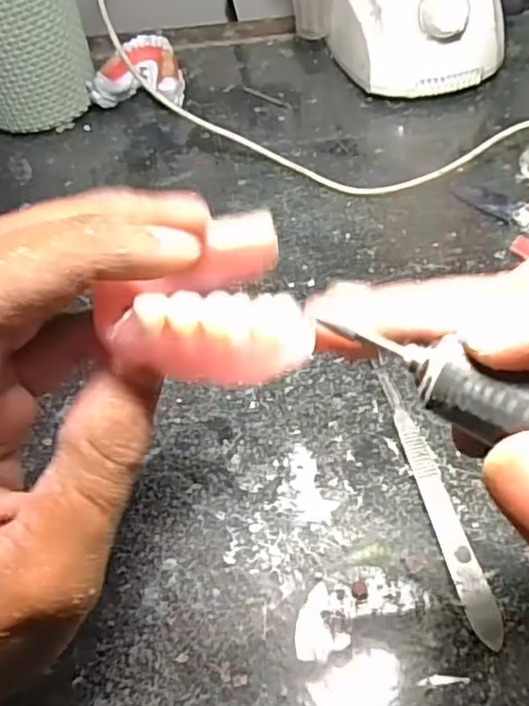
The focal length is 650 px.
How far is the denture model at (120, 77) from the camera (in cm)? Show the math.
Edge pixels: (87, 84), (185, 83)
Physical size ~ 7.2 cm
Size in pixels = sqrt((185 - 87)**2 + (84 - 83)**2) = 98 px
Depth = focal length * physical size / size in pixels = 650 * 7.2 / 98 = 47.8 cm
